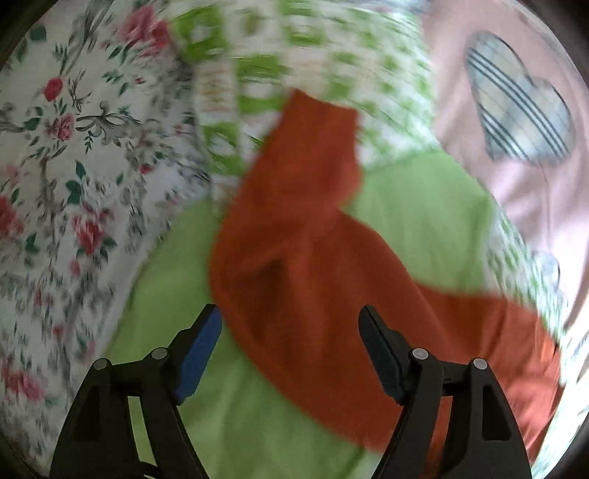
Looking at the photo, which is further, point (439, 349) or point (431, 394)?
point (439, 349)

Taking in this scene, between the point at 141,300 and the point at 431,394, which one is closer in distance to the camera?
the point at 431,394

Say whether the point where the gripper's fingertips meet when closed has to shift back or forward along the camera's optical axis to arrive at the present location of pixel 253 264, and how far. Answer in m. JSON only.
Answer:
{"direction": "forward", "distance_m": 0.068}

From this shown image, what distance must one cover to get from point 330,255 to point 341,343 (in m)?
0.085

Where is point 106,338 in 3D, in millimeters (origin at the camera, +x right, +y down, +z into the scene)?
(-173, 85, 149)

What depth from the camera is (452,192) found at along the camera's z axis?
0.308m

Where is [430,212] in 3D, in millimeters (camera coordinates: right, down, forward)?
(205, -52, 285)

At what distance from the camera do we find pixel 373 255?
0.215 meters

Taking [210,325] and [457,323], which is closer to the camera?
[210,325]

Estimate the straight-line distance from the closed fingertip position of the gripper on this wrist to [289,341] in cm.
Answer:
6.2

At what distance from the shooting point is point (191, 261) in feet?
0.649

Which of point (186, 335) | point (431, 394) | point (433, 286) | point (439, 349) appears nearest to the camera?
point (431, 394)

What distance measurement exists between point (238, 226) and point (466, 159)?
15.80 inches

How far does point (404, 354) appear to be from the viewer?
0.236 ft

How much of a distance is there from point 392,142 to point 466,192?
18.8 centimetres

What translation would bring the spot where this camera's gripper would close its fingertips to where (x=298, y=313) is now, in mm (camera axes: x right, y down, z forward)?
(7, 20, 57)

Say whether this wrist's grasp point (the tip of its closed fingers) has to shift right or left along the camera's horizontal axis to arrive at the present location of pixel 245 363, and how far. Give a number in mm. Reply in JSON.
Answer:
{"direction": "left", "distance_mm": 36}

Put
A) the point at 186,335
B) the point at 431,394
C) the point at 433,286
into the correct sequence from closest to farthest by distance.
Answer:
1. the point at 431,394
2. the point at 186,335
3. the point at 433,286

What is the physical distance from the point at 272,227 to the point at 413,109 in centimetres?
25.0

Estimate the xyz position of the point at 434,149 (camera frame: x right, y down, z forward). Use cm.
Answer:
(22.1, -15.2, 27.5)

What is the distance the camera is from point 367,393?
16.4 cm

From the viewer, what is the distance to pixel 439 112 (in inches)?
9.72

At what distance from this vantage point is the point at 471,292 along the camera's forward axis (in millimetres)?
229

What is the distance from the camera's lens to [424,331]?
17.3 cm

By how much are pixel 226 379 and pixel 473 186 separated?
1.576ft

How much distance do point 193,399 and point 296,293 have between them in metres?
0.127

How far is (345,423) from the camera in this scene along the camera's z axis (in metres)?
0.149
